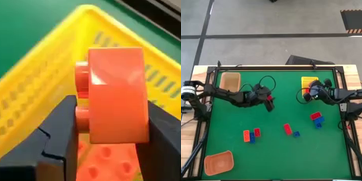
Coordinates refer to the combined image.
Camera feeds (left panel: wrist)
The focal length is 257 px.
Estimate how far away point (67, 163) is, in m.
0.068
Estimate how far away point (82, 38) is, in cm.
19.4
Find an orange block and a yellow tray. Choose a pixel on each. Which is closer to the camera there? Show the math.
Orange block: pixel (112, 93), depth ≈ 8.3 cm
Yellow tray: pixel (33, 84), depth ≈ 16.4 cm
Compare the depths: 8.3 < 16.4
Closer: orange block
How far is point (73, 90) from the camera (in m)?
0.205
